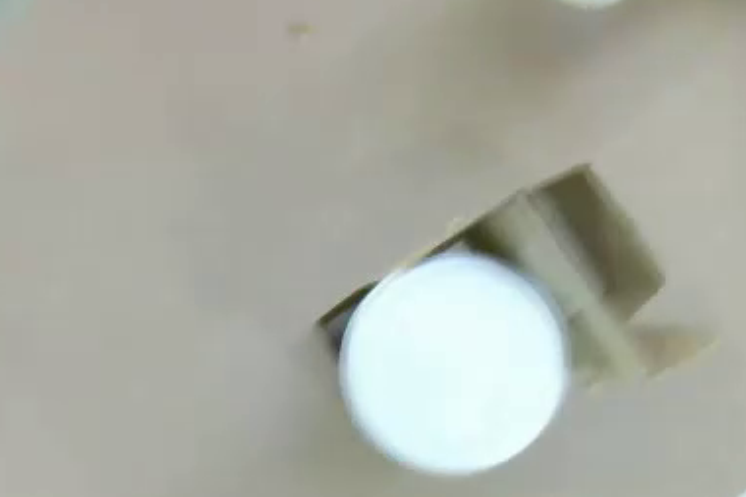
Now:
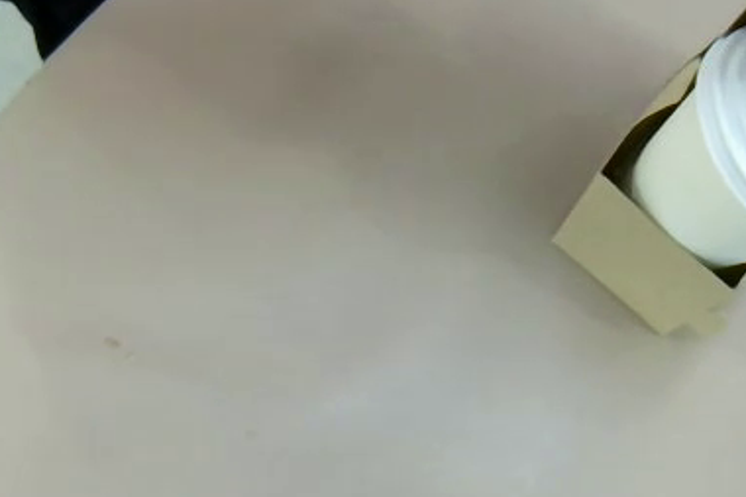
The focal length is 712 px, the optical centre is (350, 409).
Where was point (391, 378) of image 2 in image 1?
[163, 407]
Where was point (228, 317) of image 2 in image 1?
[55, 325]
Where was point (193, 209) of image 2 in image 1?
[49, 225]
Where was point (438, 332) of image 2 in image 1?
[208, 381]
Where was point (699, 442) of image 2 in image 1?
out of view
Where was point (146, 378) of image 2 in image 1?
out of view
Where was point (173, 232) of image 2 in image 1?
[30, 242]
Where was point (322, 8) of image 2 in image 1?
[204, 55]
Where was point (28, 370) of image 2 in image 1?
out of view
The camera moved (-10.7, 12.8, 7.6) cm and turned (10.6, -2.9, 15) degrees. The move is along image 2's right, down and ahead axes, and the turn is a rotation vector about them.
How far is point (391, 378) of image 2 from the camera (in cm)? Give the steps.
In image 1: (163, 407)
Lens distortion: small
Corrected for the turn = (163, 407) rotated by (-10.6, 2.9, -15) degrees = (220, 583)
Disparity in y = 583 - 378 = 205 px
Pixels from centre = 583 - 409 = 174 px
Depth = (focal length × move down - pixels from centre × move ahead) / disparity = (712 × 12.8 - 174 × 7.6) / 205 = (9113.6 - 1322.4) / 205 = 7791.2 / 205 = 38.0 cm
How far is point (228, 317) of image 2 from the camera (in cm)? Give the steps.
In image 1: (55, 325)
Lens distortion: too large to triangulate
Depth ≈ 38.2 cm
